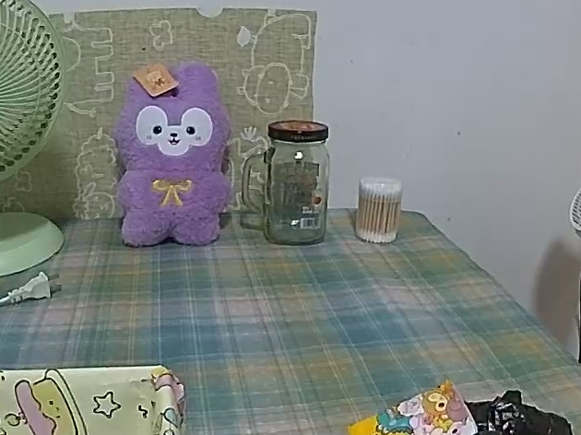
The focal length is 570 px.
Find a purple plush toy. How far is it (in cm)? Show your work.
Position in the image: (174, 164)
Opposite edges: (121, 155), (224, 153)
Apparent size = √((224 - 121)² + (155 - 153)²) = 103 px
True size ≈ 12.4 cm
Distance = focal length × true size / apparent size = 570 × 12.4 / 103 = 68.6 cm
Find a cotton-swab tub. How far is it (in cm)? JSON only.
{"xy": [379, 210], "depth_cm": 67.5}
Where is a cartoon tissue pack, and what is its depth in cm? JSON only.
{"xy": [414, 423], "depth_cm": 32.4}
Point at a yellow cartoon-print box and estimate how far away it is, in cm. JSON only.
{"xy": [27, 432], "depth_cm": 28.3}
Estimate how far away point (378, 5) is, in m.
0.684
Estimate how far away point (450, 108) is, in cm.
75.0
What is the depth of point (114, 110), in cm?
71.9
